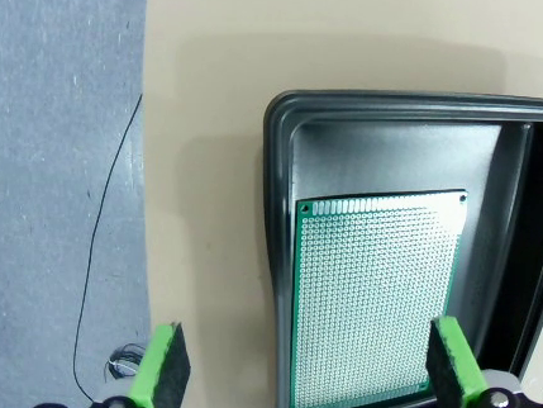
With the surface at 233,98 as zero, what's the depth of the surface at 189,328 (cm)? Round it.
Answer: 3
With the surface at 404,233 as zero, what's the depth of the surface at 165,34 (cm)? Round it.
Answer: -5
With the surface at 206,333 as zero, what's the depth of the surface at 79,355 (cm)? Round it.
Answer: 100
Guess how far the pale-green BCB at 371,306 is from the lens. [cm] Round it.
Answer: 20
